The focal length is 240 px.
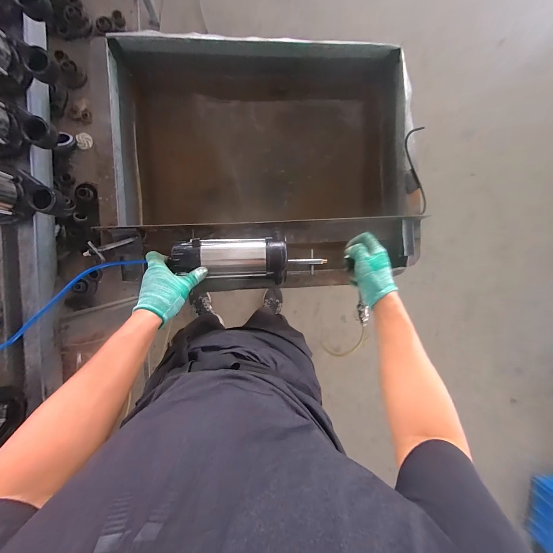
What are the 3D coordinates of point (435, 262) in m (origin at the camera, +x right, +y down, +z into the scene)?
(0.880, -0.077, 1.330)

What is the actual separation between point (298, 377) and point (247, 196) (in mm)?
561

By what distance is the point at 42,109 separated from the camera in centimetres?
55.5

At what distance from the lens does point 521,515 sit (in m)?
1.57

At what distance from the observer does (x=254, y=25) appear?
1.32 metres

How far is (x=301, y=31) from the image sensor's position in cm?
138.4

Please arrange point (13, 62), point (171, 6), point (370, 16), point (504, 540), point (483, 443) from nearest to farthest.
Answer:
point (504, 540) < point (13, 62) < point (171, 6) < point (370, 16) < point (483, 443)

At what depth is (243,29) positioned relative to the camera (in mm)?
1319

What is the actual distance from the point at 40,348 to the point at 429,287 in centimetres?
160.2

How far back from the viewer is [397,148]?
2.026 ft

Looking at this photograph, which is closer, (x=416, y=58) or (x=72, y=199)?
(x=72, y=199)

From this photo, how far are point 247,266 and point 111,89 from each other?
20.15 inches

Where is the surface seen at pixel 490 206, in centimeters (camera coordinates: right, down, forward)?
(128.4, -41.7, 144.4)

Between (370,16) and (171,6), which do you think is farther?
(370,16)

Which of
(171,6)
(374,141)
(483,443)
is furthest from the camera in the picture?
(483,443)

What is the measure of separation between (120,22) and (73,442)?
1792 millimetres

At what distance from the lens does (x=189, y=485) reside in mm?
201

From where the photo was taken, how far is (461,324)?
1498mm

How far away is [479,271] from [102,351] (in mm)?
2065

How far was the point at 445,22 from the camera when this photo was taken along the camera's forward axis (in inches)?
52.66

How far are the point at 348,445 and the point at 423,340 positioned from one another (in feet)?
2.40

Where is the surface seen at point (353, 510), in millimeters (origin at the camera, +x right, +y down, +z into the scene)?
(58, 176, 181)

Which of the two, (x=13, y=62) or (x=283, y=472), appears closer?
(x=283, y=472)
